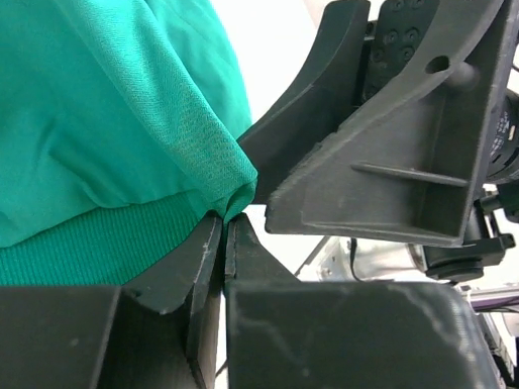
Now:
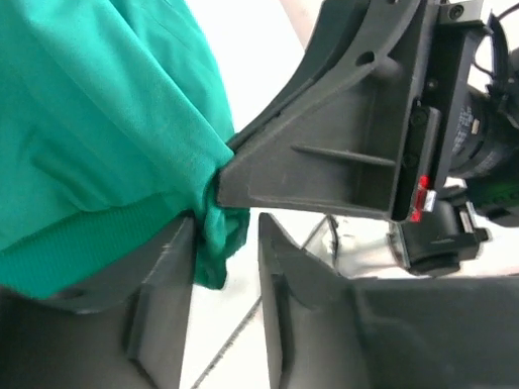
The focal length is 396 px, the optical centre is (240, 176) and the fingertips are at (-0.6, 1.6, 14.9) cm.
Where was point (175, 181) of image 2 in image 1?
[196, 181]
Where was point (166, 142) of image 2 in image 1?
[189, 143]
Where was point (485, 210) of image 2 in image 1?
[518, 218]
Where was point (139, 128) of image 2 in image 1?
[164, 127]
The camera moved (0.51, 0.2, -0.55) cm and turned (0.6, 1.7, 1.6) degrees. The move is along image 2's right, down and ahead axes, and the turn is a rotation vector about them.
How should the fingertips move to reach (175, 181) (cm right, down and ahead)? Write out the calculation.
Same point in image 1: (196, 181)
Lens distortion: small
With the camera's turn undone = (196, 181) rotated by (-0.6, -1.7, -1.6) degrees = (184, 187)
Disparity in x = 184 - 175 = 9 px, too small to triangulate
Depth ≈ 14.1 cm
Right of the camera = (x - centre x) * depth / focal length = (175 - 240) * 14.1 / 396 = -2.3 cm
Down from the camera = (y - centre y) * depth / focal length = (181 - 176) * 14.1 / 396 = 0.2 cm
From the fingertips = (right, down, depth) - fingertips = (-2.3, 0.2, 14.1) - (-0.6, 1.6, 14.9) = (-1.7, -1.4, -0.8) cm
Would the fingertips close on that exact spot? maybe
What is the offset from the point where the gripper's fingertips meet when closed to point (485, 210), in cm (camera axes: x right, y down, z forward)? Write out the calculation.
Same point in image 1: (518, 218)
Lens distortion: small, but the point shifts too little to triangulate reliably
Depth ≈ 26.4 cm
Right of the camera ≈ 16.5 cm
Down from the camera ≈ 2.3 cm
From the fingertips = (right, down, depth) - fingertips = (16.5, 2.3, 26.4) - (-0.6, 1.6, 14.9) = (17.1, 0.7, 11.5) cm
Would the fingertips close on that exact spot? no
